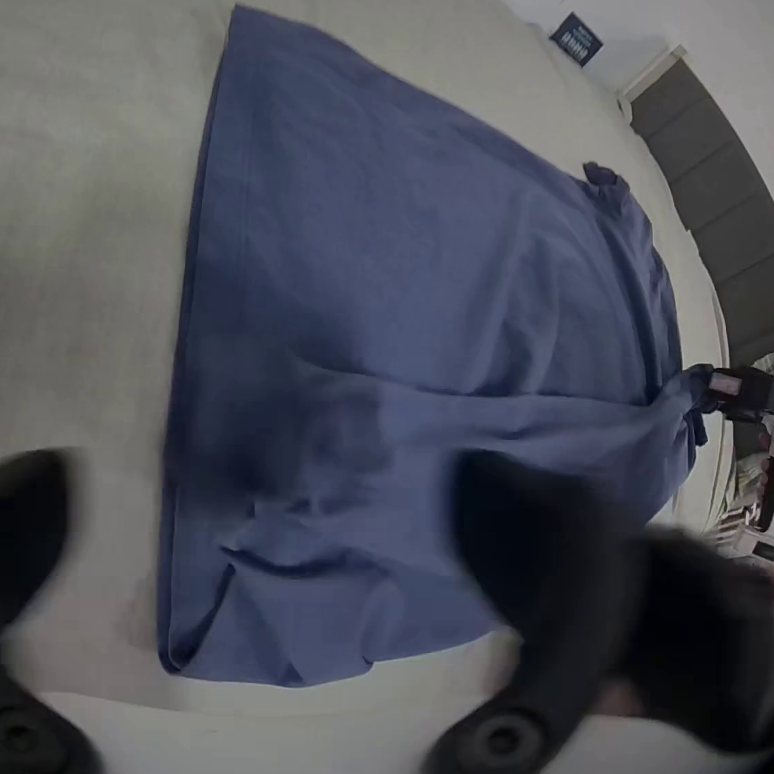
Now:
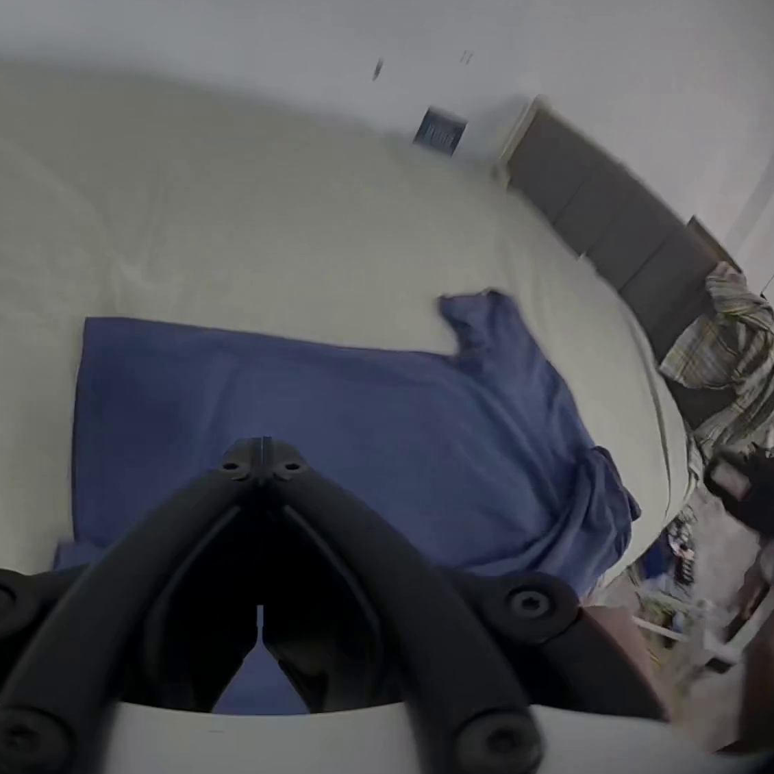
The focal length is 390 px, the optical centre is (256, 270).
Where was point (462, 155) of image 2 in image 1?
[591, 73]
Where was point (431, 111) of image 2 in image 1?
[574, 16]
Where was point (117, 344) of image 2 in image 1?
[262, 177]
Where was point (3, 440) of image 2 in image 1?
[16, 354]
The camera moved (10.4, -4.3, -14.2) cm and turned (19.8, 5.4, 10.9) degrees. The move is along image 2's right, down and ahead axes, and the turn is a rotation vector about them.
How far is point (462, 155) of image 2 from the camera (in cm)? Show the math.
Same point in image 1: (591, 73)
Lens distortion: too large to triangulate
Estimated depth ≈ 121.6 cm
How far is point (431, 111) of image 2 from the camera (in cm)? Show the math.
Same point in image 1: (574, 16)
Lens distortion: too large to triangulate
Estimated depth ≈ 110.1 cm
